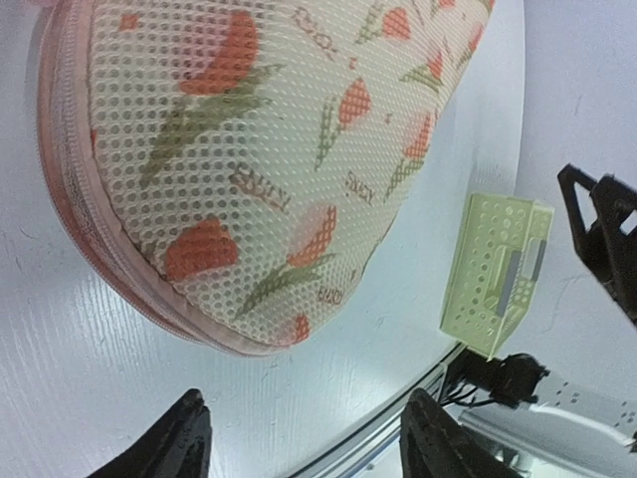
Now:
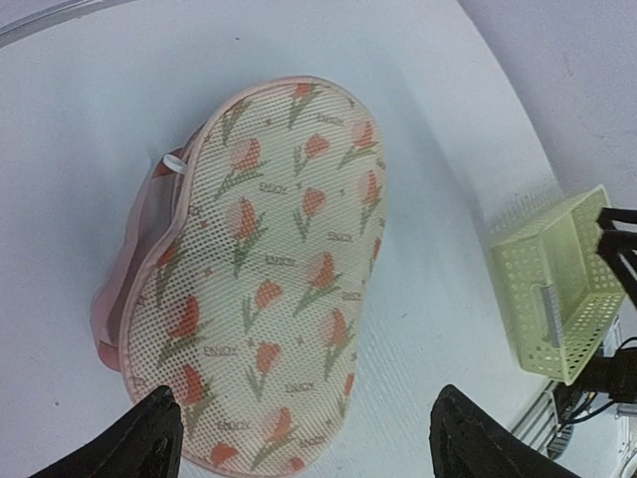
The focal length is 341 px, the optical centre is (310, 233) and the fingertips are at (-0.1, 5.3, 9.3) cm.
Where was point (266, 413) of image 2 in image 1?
[312, 201]
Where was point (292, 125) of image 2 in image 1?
out of view
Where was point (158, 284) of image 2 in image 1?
out of view
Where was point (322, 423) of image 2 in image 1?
[350, 271]
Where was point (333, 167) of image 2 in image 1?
out of view
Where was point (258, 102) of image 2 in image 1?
out of view
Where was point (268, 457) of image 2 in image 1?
[273, 297]
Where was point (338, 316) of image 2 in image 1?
[427, 125]
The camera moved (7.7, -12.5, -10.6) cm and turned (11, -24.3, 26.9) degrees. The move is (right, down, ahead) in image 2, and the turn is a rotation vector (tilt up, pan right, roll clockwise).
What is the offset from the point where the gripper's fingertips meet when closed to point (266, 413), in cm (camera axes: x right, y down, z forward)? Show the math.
Match in image 1: (312, 201)
Lens distortion: significant, but it mostly cancels in the depth
Without the rotation = (312, 201) rotated by (-11, 24.3, -26.9) degrees = (460, 232)
Disparity in x = 460 − 266 = 194 px
Pixels from centre = 460 − 310 = 150 px
Depth = (focal length × move right − pixels from centre × move ahead) ÷ disparity = (341 × 7.7 − 150 × (-10.6)) ÷ 194 = (2625.7 − (-1590)) ÷ 194 = 4215.7 ÷ 194 = 21.7 cm
Right of the camera ≈ -3.1 cm
Down from the camera ≈ 12.7 cm
Offset = (right, down, depth) − fingertips = (-3.1, 12.7, 21.7) − (-0.1, 5.3, 9.3) = (-3.0, 7.4, 12.4) cm
Would the fingertips close on that exact spot? no
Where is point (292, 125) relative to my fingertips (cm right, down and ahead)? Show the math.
Match in image 1: out of view, so can't triangulate
Estimated depth ≈ 25.7 cm
Right of the camera ≈ -1.4 cm
Down from the camera ≈ -8.4 cm
Offset = (right, down, depth) − fingertips = (-1.4, -8.4, 25.7) − (-0.1, 5.3, 9.3) = (-1.3, -13.7, 16.4) cm
Would the fingertips close on that exact spot? no
